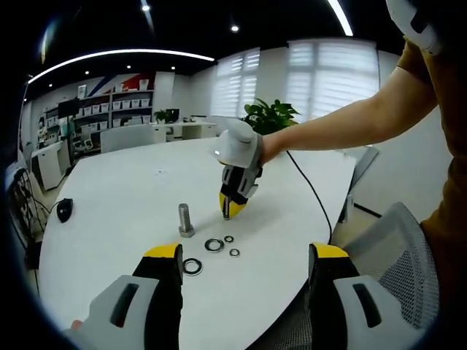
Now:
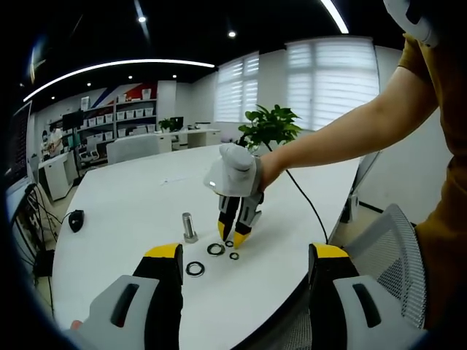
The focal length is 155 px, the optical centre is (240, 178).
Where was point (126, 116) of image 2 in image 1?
[122, 106]
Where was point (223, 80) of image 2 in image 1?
[222, 74]
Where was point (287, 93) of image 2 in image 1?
[286, 91]
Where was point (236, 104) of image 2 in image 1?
[233, 99]
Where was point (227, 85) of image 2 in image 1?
[225, 80]
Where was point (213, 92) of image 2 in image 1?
[211, 85]
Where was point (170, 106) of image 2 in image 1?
[167, 97]
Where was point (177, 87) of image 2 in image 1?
[175, 79]
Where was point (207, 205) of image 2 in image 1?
[204, 197]
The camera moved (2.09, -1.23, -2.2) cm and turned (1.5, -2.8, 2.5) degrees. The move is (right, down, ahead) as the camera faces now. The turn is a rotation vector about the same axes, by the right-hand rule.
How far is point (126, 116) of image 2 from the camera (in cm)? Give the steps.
Match in image 1: (122, 106)
Lens distortion: too large to triangulate
Depth ≈ 294.2 cm
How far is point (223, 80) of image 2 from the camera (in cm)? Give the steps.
Match in image 1: (222, 74)
Lens distortion: too large to triangulate
Depth ≈ 335.9 cm
